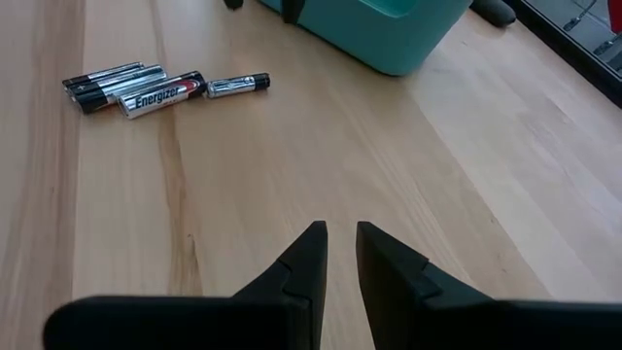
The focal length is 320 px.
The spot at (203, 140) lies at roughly 18.4 cm from the camera.
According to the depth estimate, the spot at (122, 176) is 15.8 cm from the camera.
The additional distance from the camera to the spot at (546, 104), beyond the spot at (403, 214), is 13.9 cm.
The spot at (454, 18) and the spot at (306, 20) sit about 11.8 cm from each other.
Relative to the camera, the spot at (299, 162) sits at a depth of 19.3 cm.
